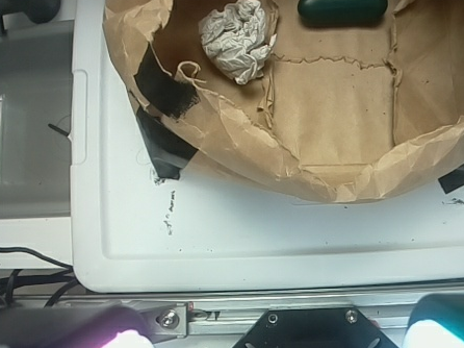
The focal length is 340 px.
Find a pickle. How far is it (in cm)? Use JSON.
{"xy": [341, 6], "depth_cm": 27.7}
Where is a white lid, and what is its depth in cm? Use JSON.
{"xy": [315, 231], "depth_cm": 28.2}
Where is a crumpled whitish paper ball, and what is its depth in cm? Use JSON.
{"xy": [236, 38], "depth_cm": 25.6}
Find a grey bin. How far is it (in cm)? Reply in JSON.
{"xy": [3, 128], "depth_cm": 37.3}
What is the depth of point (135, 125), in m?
0.29
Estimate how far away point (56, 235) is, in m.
0.29
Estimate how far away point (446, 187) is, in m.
0.28
